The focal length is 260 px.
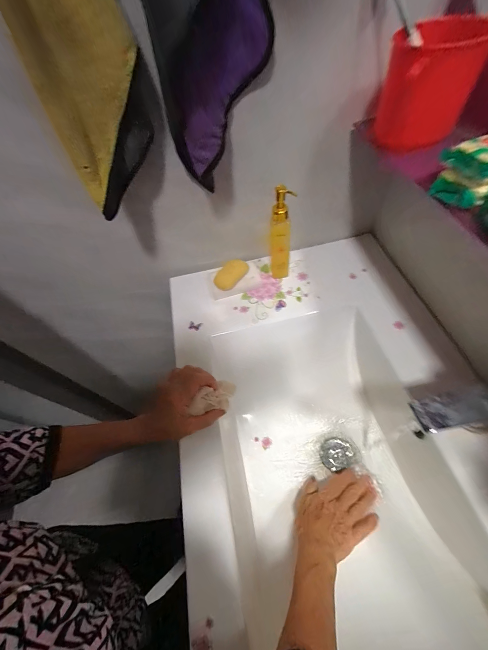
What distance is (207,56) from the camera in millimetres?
272

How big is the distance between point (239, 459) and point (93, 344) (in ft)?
1.771

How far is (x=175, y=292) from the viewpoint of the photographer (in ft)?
1.778

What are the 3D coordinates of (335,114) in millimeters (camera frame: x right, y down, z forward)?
(141, -325, 396)

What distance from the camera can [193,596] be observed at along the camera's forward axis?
29.8 centimetres

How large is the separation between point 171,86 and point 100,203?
173 millimetres

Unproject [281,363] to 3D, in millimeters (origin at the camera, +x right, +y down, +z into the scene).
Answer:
(77, 79, 524)

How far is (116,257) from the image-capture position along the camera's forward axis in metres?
0.553

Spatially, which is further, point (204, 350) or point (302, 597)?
point (204, 350)

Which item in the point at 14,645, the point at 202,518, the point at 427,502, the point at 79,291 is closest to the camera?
the point at 14,645

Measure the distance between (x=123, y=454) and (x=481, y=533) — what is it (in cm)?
112.9

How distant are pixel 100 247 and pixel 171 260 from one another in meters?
0.140

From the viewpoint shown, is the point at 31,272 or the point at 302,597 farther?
the point at 31,272

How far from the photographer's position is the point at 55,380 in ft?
1.849

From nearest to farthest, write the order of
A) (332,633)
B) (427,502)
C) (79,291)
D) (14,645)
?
(14,645)
(332,633)
(427,502)
(79,291)

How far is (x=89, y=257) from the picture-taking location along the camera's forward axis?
0.539 metres

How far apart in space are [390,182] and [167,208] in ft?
1.356

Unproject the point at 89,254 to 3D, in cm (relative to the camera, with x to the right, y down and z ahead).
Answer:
(-31.9, -14.6, 53.2)

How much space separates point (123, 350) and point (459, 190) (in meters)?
0.853

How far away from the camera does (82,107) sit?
335 mm

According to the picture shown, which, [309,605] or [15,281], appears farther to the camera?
[15,281]

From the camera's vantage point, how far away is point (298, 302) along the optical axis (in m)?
0.509

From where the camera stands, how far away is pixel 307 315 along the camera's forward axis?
49.8 centimetres
